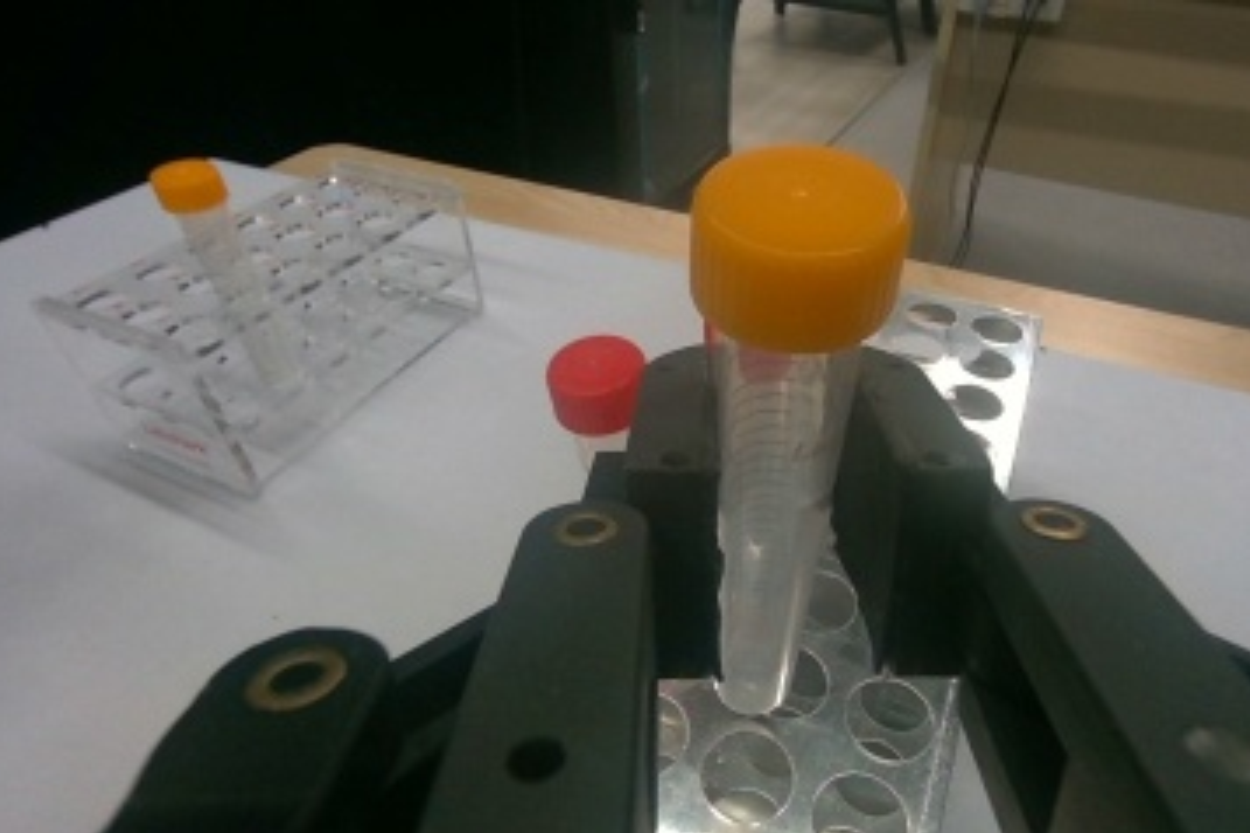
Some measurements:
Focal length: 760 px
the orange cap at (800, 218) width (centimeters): 1.8
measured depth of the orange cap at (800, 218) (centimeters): 6.4
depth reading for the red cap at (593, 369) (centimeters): 15.6
